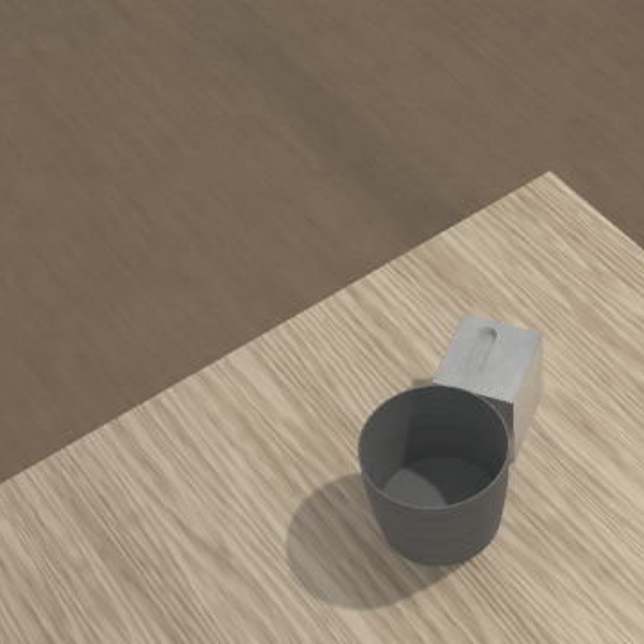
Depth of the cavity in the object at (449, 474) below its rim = 80 millimeters
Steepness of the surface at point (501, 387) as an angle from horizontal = 0 deg
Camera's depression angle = 49 deg
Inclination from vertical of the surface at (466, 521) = 4 deg
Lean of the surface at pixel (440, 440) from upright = 7 deg
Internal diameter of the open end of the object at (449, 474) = 106 millimeters
